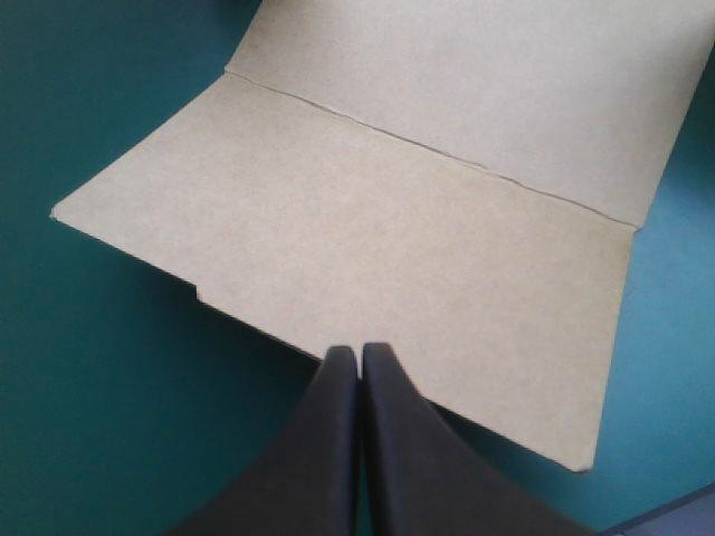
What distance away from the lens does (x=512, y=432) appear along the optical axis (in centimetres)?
14.6

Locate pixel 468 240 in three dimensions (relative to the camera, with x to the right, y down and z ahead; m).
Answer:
(0.040, 0.000, 0.189)

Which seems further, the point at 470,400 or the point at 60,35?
the point at 60,35

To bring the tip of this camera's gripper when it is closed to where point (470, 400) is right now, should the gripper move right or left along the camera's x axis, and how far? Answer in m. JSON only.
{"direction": "right", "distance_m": 0.031}

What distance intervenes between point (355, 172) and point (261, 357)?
7.6 centimetres

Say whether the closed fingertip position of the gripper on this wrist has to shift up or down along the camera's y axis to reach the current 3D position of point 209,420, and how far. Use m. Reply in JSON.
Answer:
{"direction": "down", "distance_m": 0.033}

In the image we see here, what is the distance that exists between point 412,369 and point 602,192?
3.84 inches

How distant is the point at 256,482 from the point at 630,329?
6.16 inches

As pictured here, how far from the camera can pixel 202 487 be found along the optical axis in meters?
0.195

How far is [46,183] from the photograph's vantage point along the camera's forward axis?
0.757 feet

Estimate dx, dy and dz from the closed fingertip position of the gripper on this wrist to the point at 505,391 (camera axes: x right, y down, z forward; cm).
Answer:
(4.1, 1.1, 3.4)

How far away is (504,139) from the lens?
0.206 meters

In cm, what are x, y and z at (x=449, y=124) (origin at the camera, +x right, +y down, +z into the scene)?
(3.7, -4.4, 21.0)

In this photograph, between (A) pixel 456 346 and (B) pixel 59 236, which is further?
(B) pixel 59 236

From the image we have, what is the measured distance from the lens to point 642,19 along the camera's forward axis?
0.681 ft

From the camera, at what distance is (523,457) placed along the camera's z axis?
182 mm

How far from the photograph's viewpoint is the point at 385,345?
0.377 ft

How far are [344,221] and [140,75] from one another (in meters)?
0.117

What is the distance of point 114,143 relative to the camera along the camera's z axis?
0.230 meters

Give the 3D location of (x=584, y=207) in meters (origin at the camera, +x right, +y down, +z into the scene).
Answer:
(0.082, -0.012, 0.196)

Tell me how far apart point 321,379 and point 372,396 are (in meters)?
0.011

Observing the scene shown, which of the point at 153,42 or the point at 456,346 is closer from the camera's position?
the point at 456,346

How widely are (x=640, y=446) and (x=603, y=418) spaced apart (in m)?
0.013

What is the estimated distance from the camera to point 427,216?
0.195 meters

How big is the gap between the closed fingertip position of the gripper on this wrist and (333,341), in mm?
39
